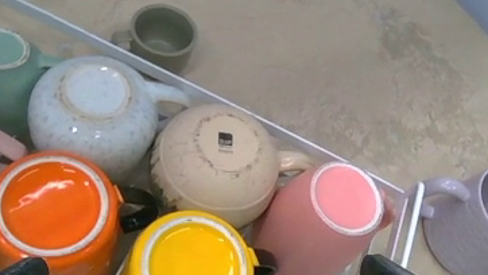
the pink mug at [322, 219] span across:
94 millimeters
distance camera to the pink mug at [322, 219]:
360 millimeters
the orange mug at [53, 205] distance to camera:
333 millimeters
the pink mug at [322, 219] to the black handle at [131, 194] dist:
135 millimeters
